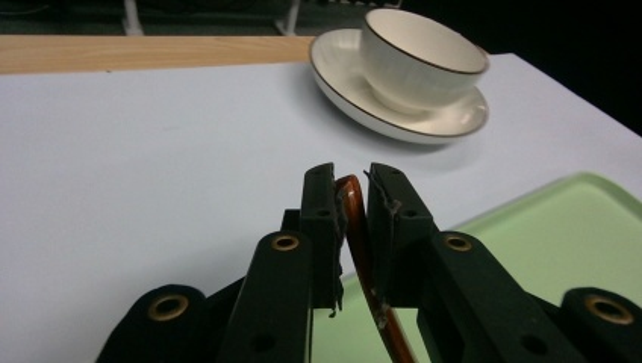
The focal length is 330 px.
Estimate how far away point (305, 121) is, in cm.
27.7
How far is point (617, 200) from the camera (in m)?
0.31
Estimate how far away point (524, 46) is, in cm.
100.6
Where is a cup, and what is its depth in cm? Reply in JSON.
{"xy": [424, 64], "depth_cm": 24.5}
